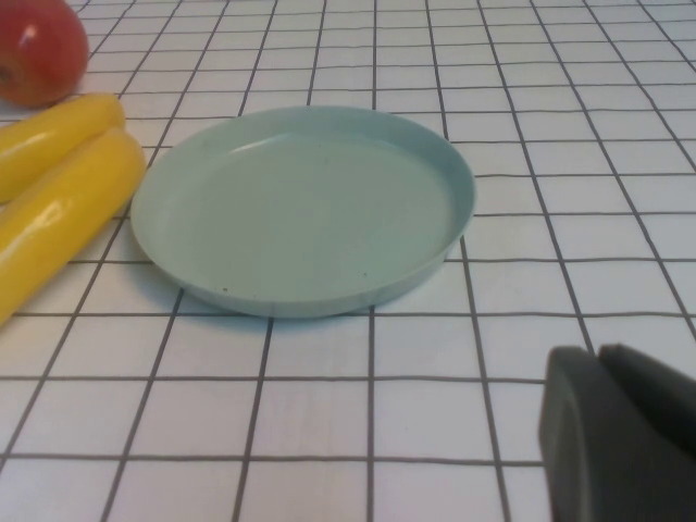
farther from lens, the point at (641,280) or the point at (69,35): The point at (69,35)
dist the point at (447,176) to the point at (158,394): 21 cm
the point at (641,280) / the point at (342,331) distance: 16 cm
proximity winner the point at (158,394) vs the point at (41,305): The point at (158,394)
3D dist the point at (302,226) to the point at (69,35): 22 cm
depth order the point at (447,176) vs the point at (342,331) - farther: The point at (447,176)
the point at (302,226) depth from viewpoint: 38 cm
